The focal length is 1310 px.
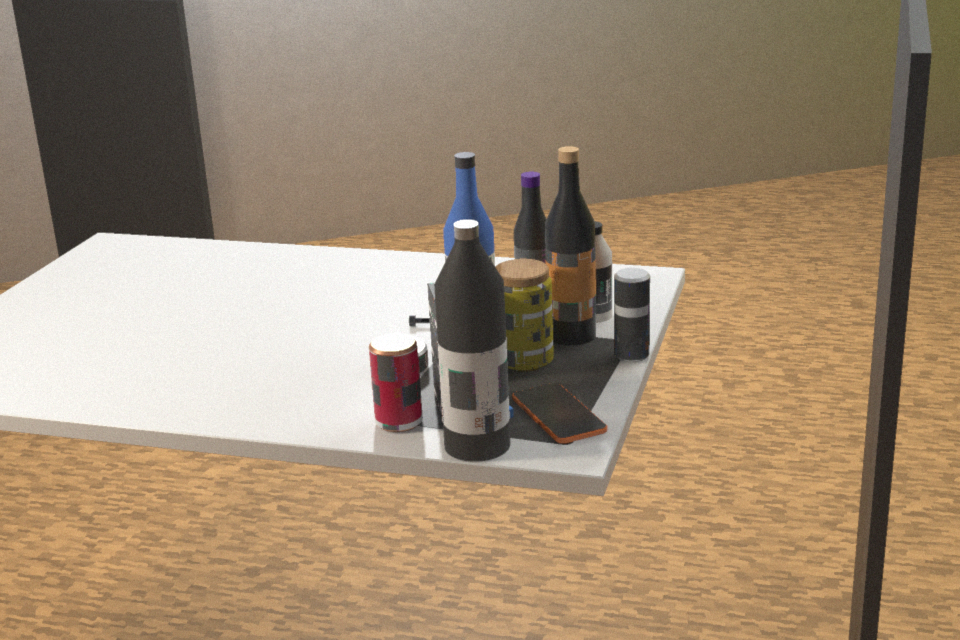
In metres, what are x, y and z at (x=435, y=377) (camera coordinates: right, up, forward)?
(-0.062, -0.080, 1.825)

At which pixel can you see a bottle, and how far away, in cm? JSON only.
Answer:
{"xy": [571, 257], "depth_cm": 196.2}

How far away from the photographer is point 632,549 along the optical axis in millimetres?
2850

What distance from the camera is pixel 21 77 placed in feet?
14.02

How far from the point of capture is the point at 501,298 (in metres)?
1.64

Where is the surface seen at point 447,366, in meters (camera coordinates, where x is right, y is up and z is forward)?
(-0.041, -0.059, 1.665)

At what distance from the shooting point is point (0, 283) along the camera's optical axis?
4501mm

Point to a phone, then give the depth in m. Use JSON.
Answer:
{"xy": [559, 413], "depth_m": 1.800}

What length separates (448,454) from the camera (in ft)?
5.66

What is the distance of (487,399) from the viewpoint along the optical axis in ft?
5.49

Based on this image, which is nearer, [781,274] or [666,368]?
[666,368]

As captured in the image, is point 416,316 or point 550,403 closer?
point 550,403

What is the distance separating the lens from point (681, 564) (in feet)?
9.15

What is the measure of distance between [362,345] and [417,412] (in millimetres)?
299

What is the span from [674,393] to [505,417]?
6.171 ft

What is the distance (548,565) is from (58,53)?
246.9 cm

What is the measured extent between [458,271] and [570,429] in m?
0.29

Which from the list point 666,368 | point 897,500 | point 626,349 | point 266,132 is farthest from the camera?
point 266,132

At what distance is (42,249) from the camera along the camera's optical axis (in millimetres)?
4501
